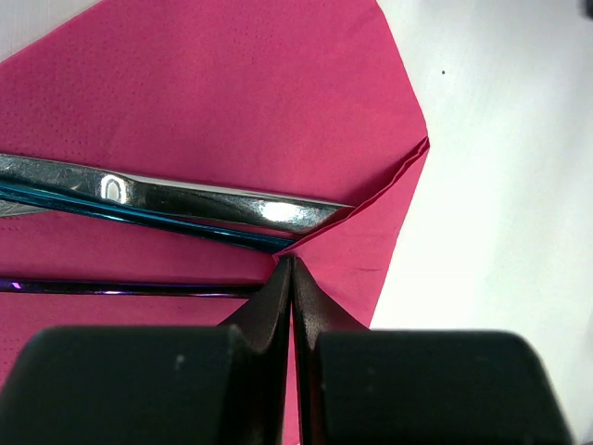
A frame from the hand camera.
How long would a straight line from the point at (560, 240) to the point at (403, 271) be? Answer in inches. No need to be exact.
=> 5
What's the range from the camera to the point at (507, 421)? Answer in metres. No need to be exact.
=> 0.03
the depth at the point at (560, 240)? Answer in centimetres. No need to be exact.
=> 24
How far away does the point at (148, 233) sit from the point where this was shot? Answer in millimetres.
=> 123
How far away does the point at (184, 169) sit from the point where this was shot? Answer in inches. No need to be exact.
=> 5
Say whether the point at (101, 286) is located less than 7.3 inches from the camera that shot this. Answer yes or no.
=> Yes.
